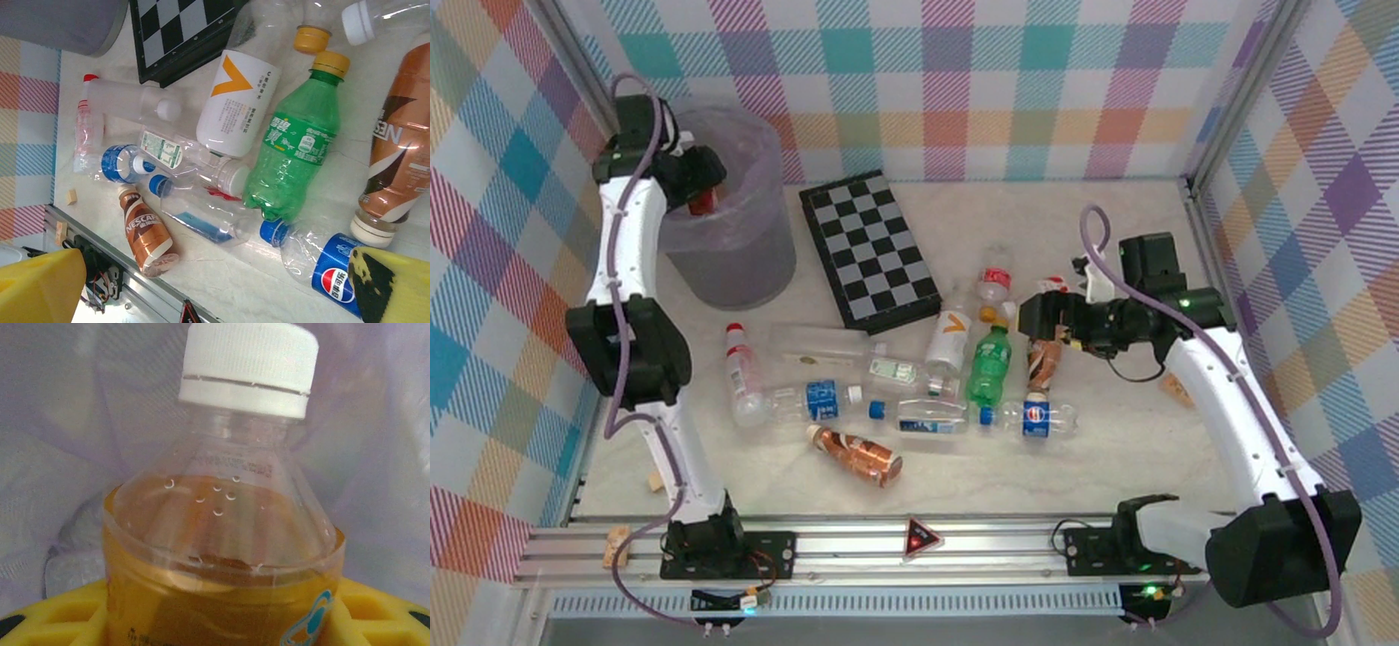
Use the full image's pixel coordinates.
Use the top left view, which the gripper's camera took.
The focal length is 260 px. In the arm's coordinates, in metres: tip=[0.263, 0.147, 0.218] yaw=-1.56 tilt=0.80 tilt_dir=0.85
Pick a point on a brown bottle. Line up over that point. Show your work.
Brown bottle: pixel (403, 154)
Spot straight below the gripper: (345, 204)
Error right in the image ≈ 0.049 m
Error up in the image ≈ 0.042 m
Image right, in the arm's axes = (cos(yaw), sin(yaw)) = (cos(-1.56), sin(-1.56)) = (0.011, -1.000)
Image up, in the arm's axes = (-sin(yaw), cos(yaw)) = (1.000, 0.011)
Move = error right * image right + error up * image up = 0.049 * (0.011, -1.000) + 0.042 * (1.000, 0.011) = (0.043, -0.049) m
New position = tip + move = (0.263, 0.147) + (0.043, -0.049) = (0.306, 0.098) m
Length of the move = sqrt(0.043^2 + (-0.049)^2) = 0.065 m
Already lined up (within 0.02 m)? 0.065 >= 0.02, so no
